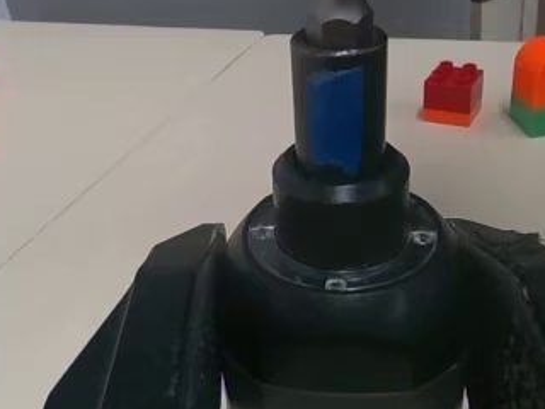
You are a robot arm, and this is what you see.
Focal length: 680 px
### How far apart, point to point, are the electric screwdriver located at (344, 334) and pixel (413, 339), in mm?
8 mm

### How far apart, point to point, are pixel (368, 324) and pixel (377, 144), in mm?
20 mm

### How far apart, point to point, are pixel (321, 17) and pixel (450, 239)?
Options: 111 mm | 31 mm | 59 mm | 17 mm
31 mm

### How far apart, point to point, are pixel (390, 336) and pixel (530, 75)?
Options: 1224 mm | 366 mm | 669 mm | 200 mm
366 mm

### What depth does the camera see the electric screwdriver located at (344, 334) at?
Options: 18 mm | 29 mm | 76 mm | 47 mm
76 mm

### Need the closer of pixel (530, 75) and pixel (413, 339) to the camera.
Options: pixel (530, 75) | pixel (413, 339)
pixel (413, 339)

### Tell me the distance from the viewpoint to pixel (390, 336).
Options: 76 mm | 35 mm | 52 mm
76 mm

### How far into the scene is pixel (377, 144), counting from the camera?
Options: 24 mm | 43 mm | 77 mm
77 mm

